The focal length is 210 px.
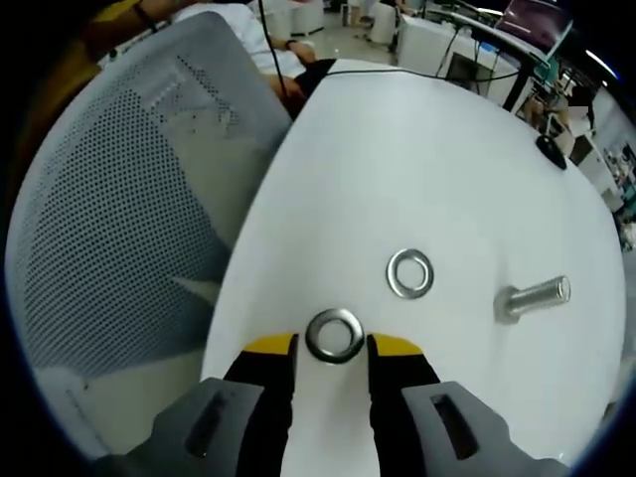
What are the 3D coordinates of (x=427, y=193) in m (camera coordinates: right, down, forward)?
(0.086, -0.042, 0.159)

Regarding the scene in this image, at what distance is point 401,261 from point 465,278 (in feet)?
0.178

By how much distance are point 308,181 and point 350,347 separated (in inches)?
4.99

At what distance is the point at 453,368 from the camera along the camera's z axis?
10.7cm

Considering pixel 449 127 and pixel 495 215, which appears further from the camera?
pixel 449 127

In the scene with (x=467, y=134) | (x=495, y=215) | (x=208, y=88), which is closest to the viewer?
(x=208, y=88)

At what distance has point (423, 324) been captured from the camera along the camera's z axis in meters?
0.121

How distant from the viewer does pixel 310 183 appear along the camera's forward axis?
0.164 metres

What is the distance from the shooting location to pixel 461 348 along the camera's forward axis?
0.367 feet

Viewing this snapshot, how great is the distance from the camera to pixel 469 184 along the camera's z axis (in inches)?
6.44

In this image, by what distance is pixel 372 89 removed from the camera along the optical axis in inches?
9.00

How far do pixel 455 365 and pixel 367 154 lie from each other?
0.610 ft

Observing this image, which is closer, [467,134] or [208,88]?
[208,88]

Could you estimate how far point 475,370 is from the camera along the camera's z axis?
10.4 cm

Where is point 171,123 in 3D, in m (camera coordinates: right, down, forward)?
(-0.113, -0.088, 0.105)

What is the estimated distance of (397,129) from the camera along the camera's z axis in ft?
0.629

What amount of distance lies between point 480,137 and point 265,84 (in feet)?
0.876

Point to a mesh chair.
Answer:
[119,199]
